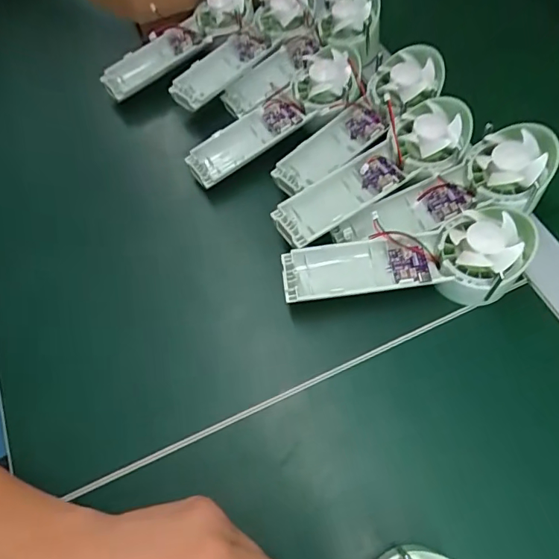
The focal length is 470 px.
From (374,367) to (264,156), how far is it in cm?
20.6

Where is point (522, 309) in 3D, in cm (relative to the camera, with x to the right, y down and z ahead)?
(18.2, 2.3, 35.2)

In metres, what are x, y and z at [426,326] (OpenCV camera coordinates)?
(0.109, 0.035, 0.349)

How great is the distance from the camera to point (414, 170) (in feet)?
1.243

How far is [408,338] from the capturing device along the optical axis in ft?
1.140

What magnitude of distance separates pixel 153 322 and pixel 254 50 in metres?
0.832

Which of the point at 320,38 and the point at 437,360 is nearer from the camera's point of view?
the point at 437,360

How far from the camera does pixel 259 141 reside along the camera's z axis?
0.416 metres

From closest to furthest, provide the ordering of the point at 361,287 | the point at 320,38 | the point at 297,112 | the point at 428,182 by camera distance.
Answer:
the point at 361,287, the point at 428,182, the point at 297,112, the point at 320,38

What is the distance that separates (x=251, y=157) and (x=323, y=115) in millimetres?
73

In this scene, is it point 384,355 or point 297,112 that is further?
point 297,112

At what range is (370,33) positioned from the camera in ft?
1.477

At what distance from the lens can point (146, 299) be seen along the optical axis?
1.136 m

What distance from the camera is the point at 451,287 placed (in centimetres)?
34.4

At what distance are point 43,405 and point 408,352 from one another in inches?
54.52

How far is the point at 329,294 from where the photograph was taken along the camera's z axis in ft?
1.113

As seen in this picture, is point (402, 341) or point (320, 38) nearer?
point (402, 341)

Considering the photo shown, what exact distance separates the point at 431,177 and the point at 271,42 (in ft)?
0.708

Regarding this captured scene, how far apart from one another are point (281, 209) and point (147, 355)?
977 mm

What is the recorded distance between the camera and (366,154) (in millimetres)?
390

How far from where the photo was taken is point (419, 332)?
349 mm

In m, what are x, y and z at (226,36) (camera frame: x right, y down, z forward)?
(-0.053, -0.239, 0.465)

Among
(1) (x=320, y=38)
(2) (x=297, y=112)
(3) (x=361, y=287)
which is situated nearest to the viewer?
(3) (x=361, y=287)
